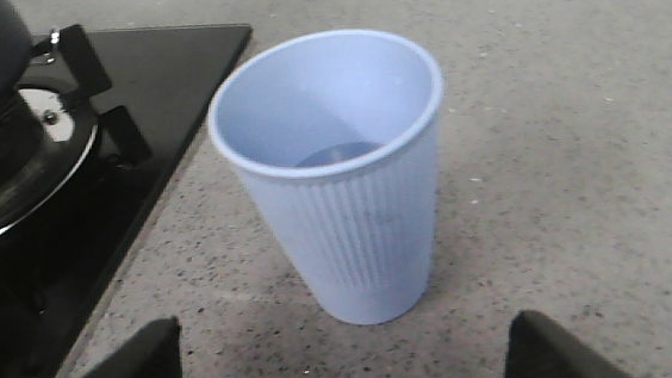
The up/down move of the end effector in its own frame that lines it up with the light blue ribbed cup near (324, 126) is 1.3 cm up.
The lateral shift required before the jaws line up with the light blue ribbed cup is 0.9 cm left.
The fingertips would come level with the light blue ribbed cup after a forward move of 14.0 cm.
